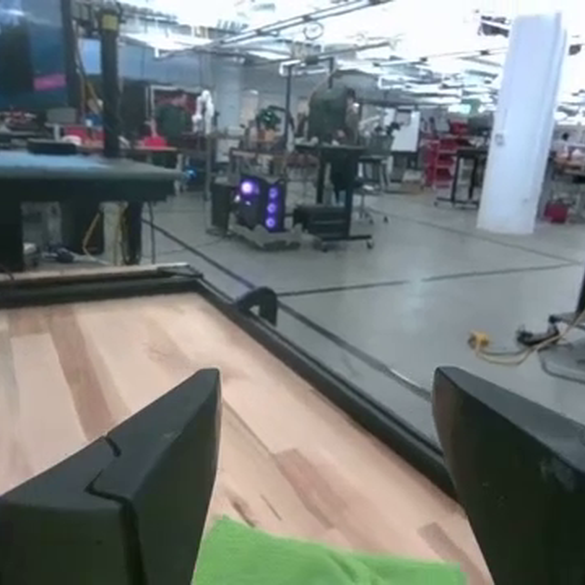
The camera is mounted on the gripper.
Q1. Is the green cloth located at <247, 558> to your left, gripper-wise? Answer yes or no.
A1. Yes

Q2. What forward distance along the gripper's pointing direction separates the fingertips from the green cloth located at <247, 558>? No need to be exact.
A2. 10 cm

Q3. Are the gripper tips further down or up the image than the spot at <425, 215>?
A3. Down

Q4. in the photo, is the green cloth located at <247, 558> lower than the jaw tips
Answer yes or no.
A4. Yes

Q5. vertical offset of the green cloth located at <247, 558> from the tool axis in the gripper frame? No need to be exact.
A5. Down: 15 cm

